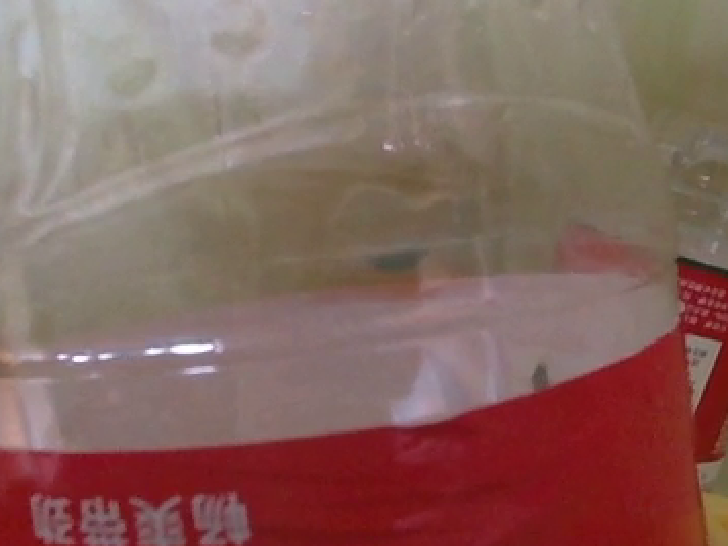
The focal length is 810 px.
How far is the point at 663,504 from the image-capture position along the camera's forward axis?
6.4 centimetres

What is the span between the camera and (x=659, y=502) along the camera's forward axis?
6.3cm

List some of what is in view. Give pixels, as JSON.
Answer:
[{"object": "clear red-labelled bottle", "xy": [317, 348]}]

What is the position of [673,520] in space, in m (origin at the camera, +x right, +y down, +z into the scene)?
(0.024, 0.019, 0.065)

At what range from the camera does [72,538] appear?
53mm

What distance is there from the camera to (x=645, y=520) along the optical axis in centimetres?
6.1

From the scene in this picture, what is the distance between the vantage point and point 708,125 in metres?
0.214

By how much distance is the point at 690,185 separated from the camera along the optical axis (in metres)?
0.214

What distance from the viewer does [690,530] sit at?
6.8cm

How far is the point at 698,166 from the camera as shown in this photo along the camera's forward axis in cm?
21.4
